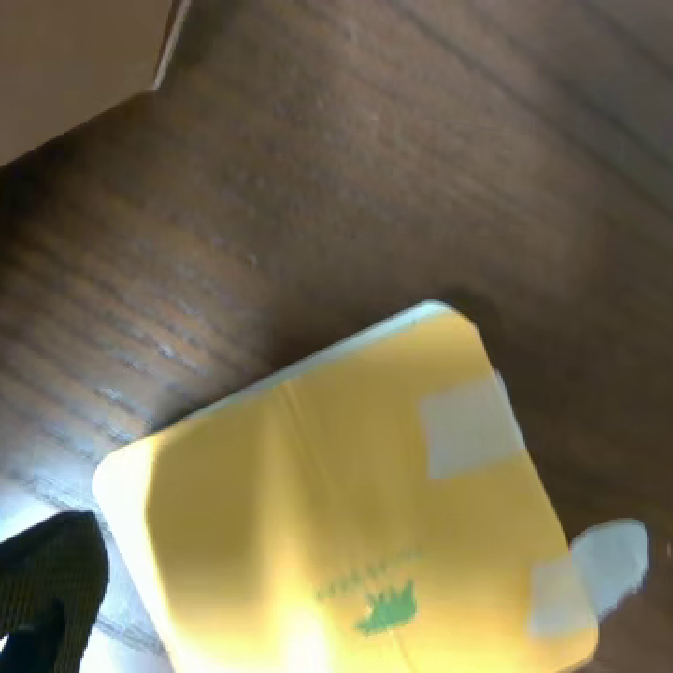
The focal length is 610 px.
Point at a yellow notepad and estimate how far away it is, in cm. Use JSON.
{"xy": [331, 516], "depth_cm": 12.1}
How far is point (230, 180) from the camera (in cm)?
13.5
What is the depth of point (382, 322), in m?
0.139
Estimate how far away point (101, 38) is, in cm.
9.5
